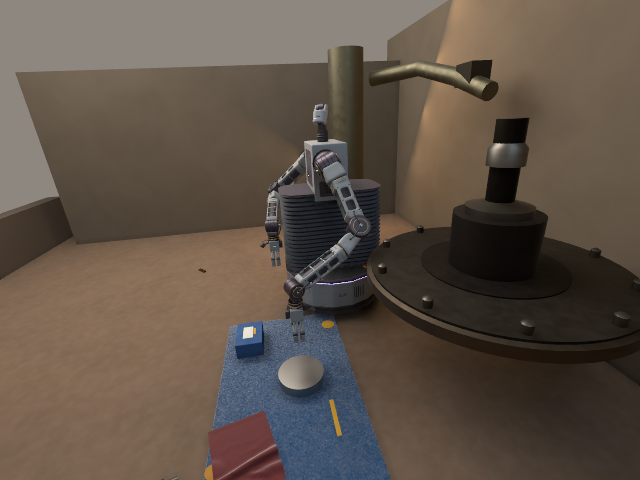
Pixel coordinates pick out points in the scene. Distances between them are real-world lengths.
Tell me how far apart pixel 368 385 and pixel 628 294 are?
0.983 metres

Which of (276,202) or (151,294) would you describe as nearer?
(276,202)

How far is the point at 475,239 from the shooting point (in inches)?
44.87

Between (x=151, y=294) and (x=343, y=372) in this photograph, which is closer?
(x=343, y=372)

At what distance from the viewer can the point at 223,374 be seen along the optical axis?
1.450 m

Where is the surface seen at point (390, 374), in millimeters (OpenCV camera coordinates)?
(319, 608, 1417)

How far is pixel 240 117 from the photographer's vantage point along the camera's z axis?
3.101 meters

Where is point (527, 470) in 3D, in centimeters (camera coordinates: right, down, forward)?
(67.0, 74.4, 101.3)

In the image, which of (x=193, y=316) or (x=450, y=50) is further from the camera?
(x=450, y=50)

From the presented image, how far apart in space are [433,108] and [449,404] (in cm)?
228.2

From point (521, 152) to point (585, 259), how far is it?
23.35 inches

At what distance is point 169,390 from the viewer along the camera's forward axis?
4.582ft

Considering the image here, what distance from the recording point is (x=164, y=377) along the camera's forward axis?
1.471m

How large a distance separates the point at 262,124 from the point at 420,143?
5.105ft

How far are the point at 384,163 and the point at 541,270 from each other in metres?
2.495

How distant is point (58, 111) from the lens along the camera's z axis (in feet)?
9.325

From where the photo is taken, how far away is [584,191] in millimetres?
1435

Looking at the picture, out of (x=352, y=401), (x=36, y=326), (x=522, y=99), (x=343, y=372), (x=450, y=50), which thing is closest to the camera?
(x=352, y=401)

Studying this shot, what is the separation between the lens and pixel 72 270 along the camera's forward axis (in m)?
2.666

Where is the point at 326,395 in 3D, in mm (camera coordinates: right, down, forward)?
(27, 650, 1311)

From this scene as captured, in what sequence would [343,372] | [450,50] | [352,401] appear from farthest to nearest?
1. [450,50]
2. [343,372]
3. [352,401]

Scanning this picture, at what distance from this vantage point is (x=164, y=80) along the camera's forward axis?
289.1cm

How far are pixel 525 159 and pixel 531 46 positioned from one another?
3.245ft
